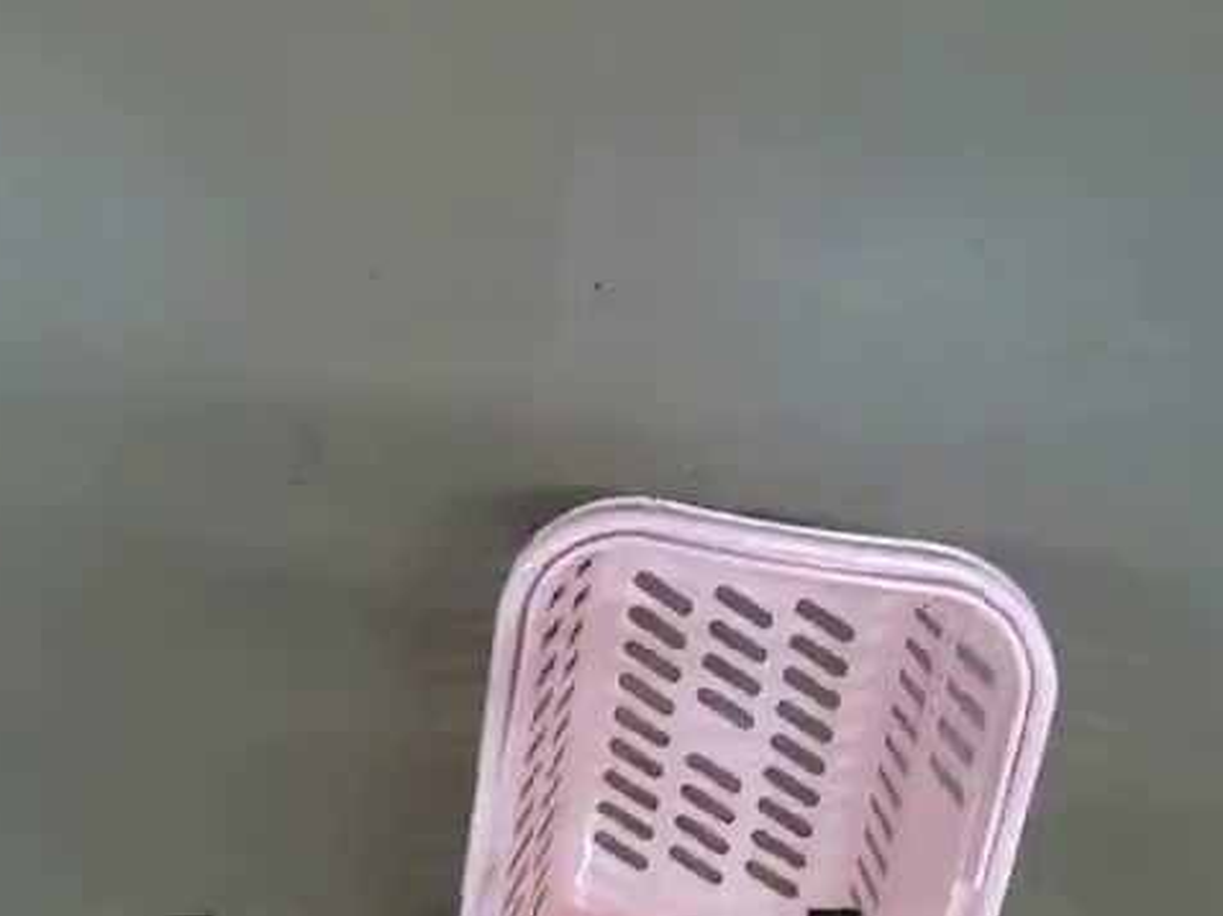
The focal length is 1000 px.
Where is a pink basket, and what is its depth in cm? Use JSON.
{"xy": [755, 722], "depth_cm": 51.4}
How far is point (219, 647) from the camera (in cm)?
54.4
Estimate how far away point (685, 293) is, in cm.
47.6
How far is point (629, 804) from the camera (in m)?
0.532
